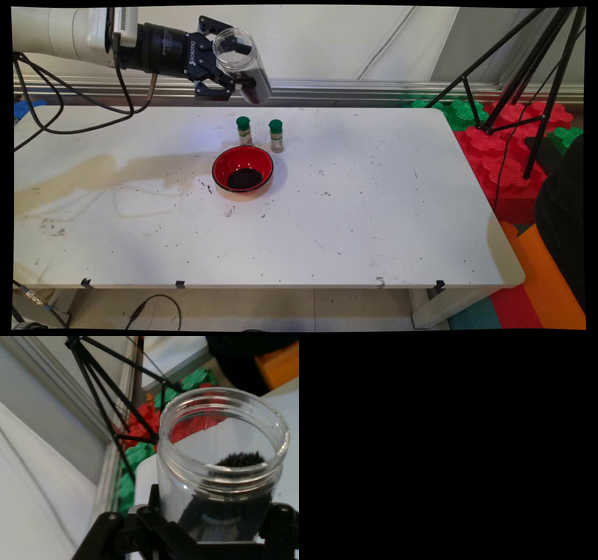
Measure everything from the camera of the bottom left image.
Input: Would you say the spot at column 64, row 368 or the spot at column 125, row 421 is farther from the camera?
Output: The spot at column 125, row 421 lies farther out.
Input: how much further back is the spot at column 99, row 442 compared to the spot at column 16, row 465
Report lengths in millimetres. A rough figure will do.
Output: Approximately 419 mm.
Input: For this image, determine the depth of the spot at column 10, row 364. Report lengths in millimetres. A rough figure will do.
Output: The depth is 913 mm.
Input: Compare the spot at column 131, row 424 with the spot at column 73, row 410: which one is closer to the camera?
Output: Looks like the spot at column 73, row 410.
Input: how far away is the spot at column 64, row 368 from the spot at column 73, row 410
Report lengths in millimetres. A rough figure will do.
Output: 158 mm
